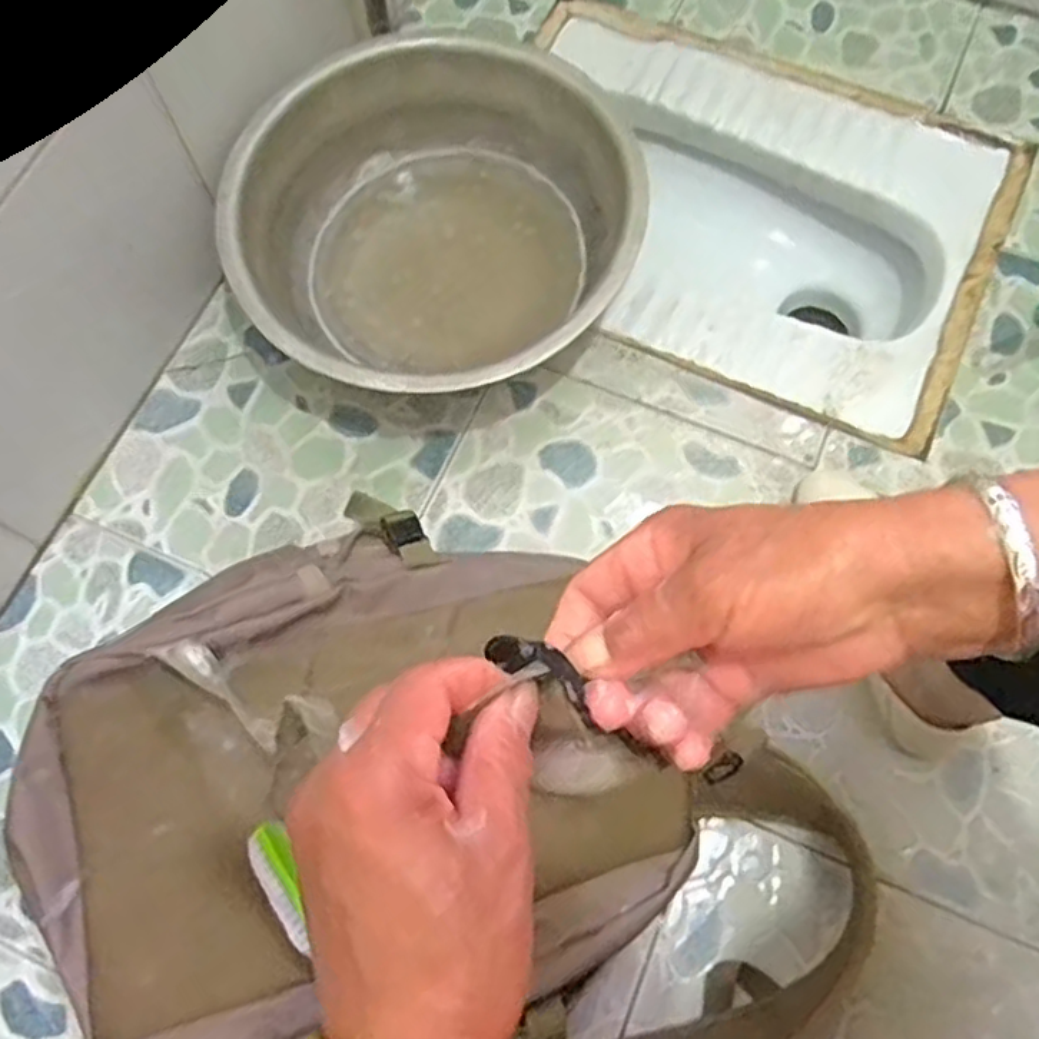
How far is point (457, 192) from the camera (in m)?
0.698
